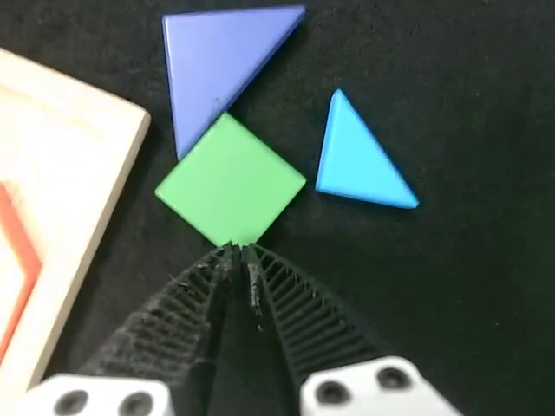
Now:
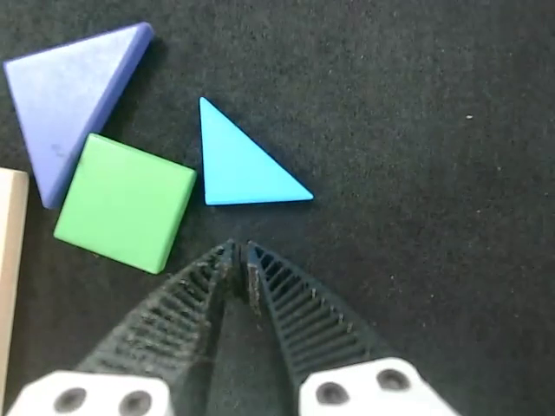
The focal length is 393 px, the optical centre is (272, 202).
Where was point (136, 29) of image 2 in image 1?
[293, 14]
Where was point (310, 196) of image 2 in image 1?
[415, 204]
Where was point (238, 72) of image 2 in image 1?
[368, 77]
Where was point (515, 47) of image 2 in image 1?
out of view
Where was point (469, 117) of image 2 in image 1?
out of view
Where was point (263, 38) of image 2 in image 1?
[397, 52]
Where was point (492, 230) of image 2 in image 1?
out of view
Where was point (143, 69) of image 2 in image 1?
[282, 52]
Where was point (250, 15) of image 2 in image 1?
[390, 29]
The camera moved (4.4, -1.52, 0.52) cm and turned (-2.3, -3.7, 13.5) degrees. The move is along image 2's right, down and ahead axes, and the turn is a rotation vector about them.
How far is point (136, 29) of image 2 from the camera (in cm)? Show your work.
In image 1: (293, 14)
Lens distortion: small
Corrected for the turn = (293, 14) rotated by (2.3, 3.7, -13.5) degrees = (272, -9)
Parallax in x = 272 − 136 = 136 px
Pixels from centre = 272 − 272 = 0 px
Depth = (focal length × move right − pixels from centre × move ahead) ÷ parallax = (393 × 4.4 − 0 × 0.52) ÷ 136 = (1729.2 − 0) ÷ 136 = 1729.2 ÷ 136 = 12.7 cm
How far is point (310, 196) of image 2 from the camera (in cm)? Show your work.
In image 1: (415, 204)
Lens distortion: small
Corrected for the turn = (415, 204) rotated by (2.3, 3.7, -13.5) degrees = (439, 151)
Parallax in x = 439 − 310 = 129 px
Pixels from centre = 439 − 272 = 167 px
Depth = (focal length × move right − pixels from centre × move ahead) ÷ parallax = (393 × 4.4 − 167 × 0.52) ÷ 129 = (1729.2 − 86.84) ÷ 129 = 1642.36 ÷ 129 = 12.7 cm
